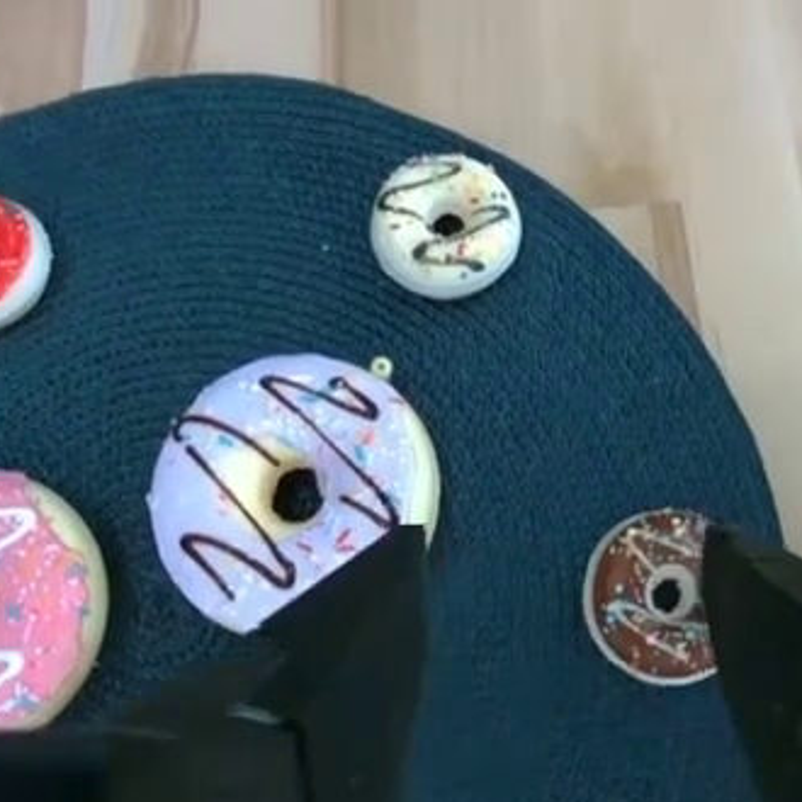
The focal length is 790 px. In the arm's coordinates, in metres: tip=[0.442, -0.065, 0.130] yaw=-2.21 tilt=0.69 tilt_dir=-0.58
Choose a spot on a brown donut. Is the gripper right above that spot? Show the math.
Brown donut: at (657, 591)
Going straight down, the gripper lands at: (561, 642)
Error right in the image ≈ 0.027 m
Error up in the image ≈ 0.012 m
Image right, in the arm's axes = (cos(yaw), sin(yaw)) = (cos(-2.21), sin(-2.21)) = (-0.597, -0.803)
Image up, in the arm's axes = (-sin(yaw), cos(yaw)) = (0.803, -0.597)
Move = error right * image right + error up * image up = 0.027 * (-0.597, -0.803) + 0.012 * (0.803, -0.597) = (-0.006, -0.029) m
Target = tip + move = (0.442, -0.065) + (-0.006, -0.029) = (0.436, -0.094) m
Distance to move = sqrt((-0.006)^2 + (-0.029)^2) = 0.030 m
Lined up (within 0.02 m)? 0.030 >= 0.02, so no
